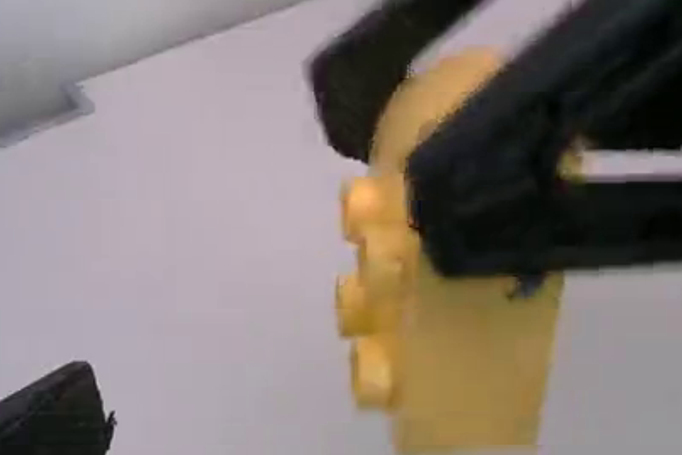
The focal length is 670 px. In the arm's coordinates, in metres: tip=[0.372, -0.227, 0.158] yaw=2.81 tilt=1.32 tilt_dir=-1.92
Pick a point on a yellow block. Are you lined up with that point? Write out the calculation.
Yellow block: pixel (475, 340)
Going straight down, the gripper lands at: (426, 393)
Gap right in the image ≈ 0.006 m
Gap up in the image ≈ 0.001 m
Image right, in the arm's axes = (cos(yaw), sin(yaw)) = (cos(2.81), sin(2.81)) = (-0.946, 0.326)
Image up, in the arm's axes = (-sin(yaw), cos(yaw)) = (-0.326, -0.946)
Move = gap right · image right + gap up · image up = 0.006 · (-0.946, 0.326) + 0.001 · (-0.326, -0.946) = (-0.006, 0.001) m
Goal = tip + move = (0.372, -0.227) + (-0.006, 0.001) = (0.366, -0.226) m
Distance to move = √((-0.006)² + 0.001²) = 0.006 m
Lined up (within 0.02 m)? 0.006 < 0.02, so yes
